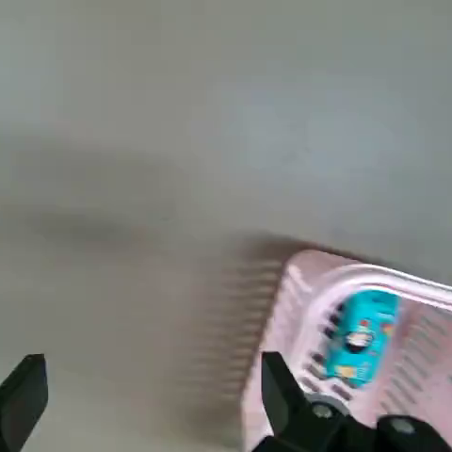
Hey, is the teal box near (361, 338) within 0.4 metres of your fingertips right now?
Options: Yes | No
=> Yes
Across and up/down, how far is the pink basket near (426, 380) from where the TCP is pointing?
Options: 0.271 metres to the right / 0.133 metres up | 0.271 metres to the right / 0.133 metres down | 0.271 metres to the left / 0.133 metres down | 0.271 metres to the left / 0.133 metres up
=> 0.271 metres to the right / 0.133 metres down
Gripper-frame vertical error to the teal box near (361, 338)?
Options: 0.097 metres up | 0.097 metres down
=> 0.097 metres down
